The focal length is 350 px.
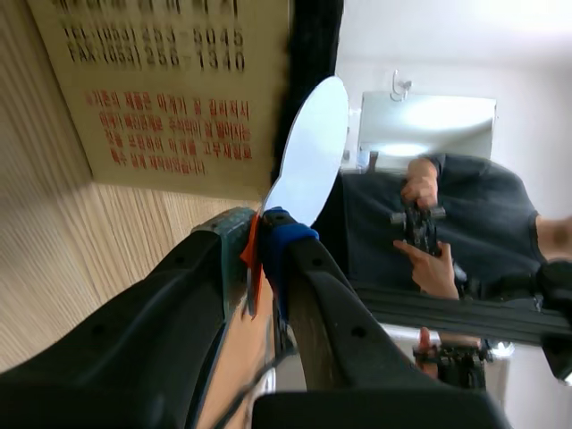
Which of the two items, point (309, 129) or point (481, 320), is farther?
point (481, 320)

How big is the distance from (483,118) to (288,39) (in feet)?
9.740

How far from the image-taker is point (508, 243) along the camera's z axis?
3.392ft

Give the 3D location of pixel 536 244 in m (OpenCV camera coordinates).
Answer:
(0.729, 0.095, 1.027)

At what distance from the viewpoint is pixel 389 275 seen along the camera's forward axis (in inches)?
39.76

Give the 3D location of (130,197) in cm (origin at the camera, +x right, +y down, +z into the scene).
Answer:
(-9.6, -0.9, 20.9)

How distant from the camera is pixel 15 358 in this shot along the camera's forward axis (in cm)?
14.2

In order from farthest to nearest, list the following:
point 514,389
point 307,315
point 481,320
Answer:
point 514,389 > point 481,320 > point 307,315

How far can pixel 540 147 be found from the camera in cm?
245.7

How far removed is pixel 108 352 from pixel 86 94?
0.422ft

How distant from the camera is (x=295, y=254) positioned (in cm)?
8.2

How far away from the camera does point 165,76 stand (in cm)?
13.3

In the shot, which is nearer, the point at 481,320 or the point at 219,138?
the point at 219,138

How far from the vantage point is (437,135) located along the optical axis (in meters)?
2.804

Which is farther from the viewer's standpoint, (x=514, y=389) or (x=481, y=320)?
(x=514, y=389)

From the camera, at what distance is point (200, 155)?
0.151 meters

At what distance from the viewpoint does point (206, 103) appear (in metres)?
0.136

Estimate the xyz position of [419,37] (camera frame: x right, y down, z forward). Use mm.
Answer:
(825, -1125, 2230)

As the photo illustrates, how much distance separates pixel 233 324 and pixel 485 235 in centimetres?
89.0

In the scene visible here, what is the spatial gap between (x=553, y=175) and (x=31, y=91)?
9.965 ft

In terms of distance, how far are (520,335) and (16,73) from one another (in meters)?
0.933

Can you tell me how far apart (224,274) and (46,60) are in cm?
12.4

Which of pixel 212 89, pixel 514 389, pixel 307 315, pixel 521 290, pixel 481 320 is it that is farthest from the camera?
pixel 514 389
